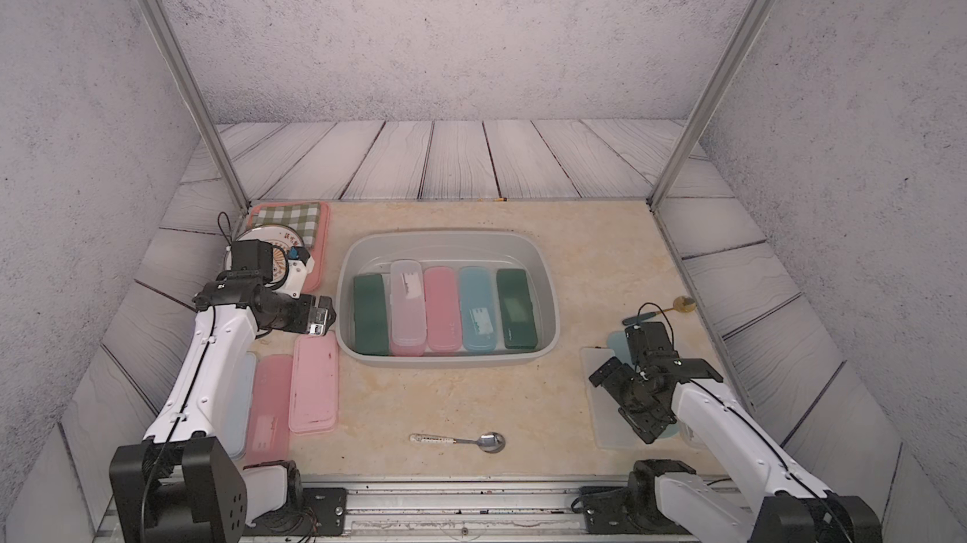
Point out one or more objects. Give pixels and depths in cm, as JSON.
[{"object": "rose pink pencil case", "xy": [267, 431], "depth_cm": 82.4}, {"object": "pink plastic tray", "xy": [324, 210], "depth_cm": 120.8}, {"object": "round patterned ceramic plate", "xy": [279, 238], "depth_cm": 112.1}, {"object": "metal spoon", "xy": [491, 442], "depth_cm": 80.2}, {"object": "green checkered cloth", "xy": [304, 219], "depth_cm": 117.5}]
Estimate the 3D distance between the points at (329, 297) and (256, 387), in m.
0.29
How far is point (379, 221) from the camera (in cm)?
119.2
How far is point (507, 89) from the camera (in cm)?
101.6
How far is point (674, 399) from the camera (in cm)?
58.7
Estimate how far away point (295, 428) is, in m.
0.82
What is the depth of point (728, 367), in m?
0.96
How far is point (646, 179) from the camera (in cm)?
122.6
